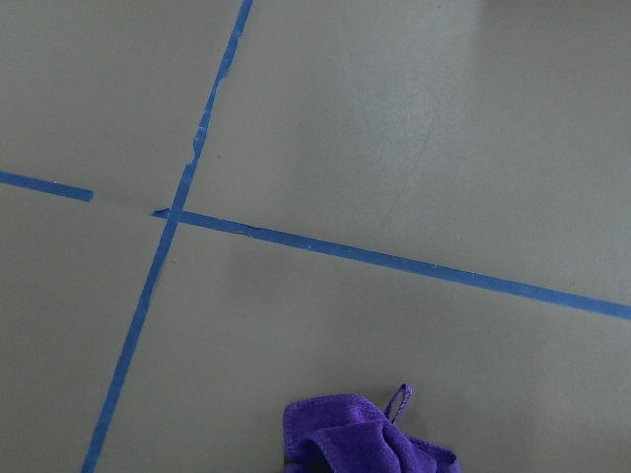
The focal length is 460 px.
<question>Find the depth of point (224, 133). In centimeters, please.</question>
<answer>Somewhere near 38.4 centimetres.</answer>
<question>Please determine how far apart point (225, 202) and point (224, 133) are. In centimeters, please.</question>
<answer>Straight line: 6.2 centimetres.</answer>
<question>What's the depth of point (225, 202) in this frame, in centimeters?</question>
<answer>Point (225, 202) sits about 36.7 centimetres away.</answer>
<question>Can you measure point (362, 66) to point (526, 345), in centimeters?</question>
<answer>Just about 26.2 centimetres.</answer>
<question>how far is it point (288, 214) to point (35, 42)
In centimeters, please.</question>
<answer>~28.9 centimetres</answer>
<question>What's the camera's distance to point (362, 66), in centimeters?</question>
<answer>It's 39.7 centimetres away.</answer>
